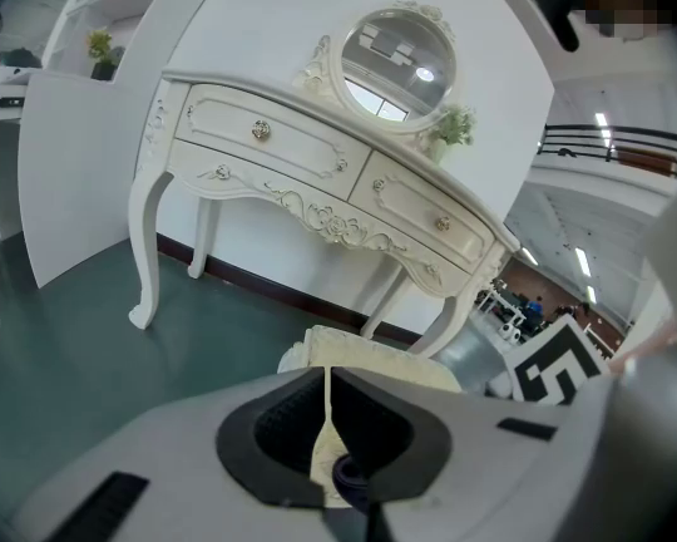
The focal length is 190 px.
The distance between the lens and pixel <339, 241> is 40.8 cm.
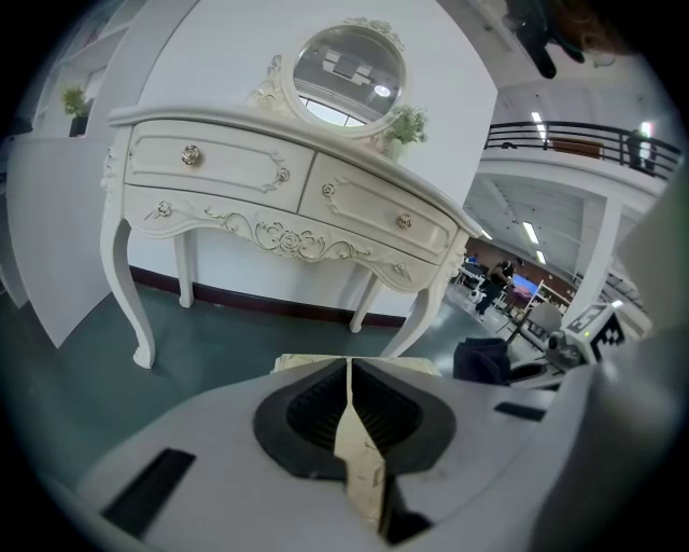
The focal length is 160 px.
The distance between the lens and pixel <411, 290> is 41.5 cm.
